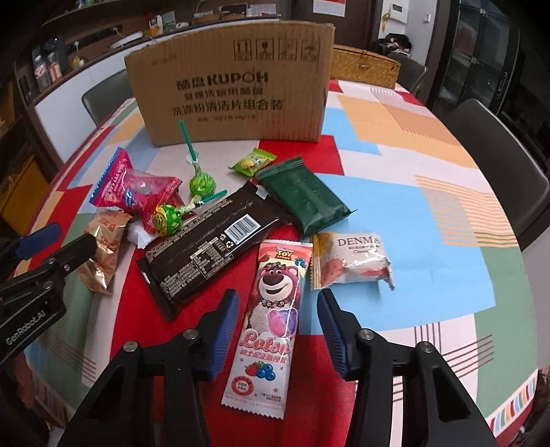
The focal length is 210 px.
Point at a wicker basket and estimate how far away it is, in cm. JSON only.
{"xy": [364, 67], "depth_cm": 38.9}
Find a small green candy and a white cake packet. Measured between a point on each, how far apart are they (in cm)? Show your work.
Small green candy: pixel (253, 162), depth ≈ 20.2 cm
White cake packet: pixel (351, 261), depth ≈ 13.1 cm
Difference across the image ≈ 11.6 cm
Depth difference = 20.2 − 13.1 = 7.1 cm
Total distance = √(difference across the image² + depth difference²) = √(11.6² + 7.1²) = 13.6 cm
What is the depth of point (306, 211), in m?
0.171
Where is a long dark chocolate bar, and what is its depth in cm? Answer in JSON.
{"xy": [210, 248], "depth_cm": 15.0}
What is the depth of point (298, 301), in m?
0.135
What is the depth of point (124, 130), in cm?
30.5
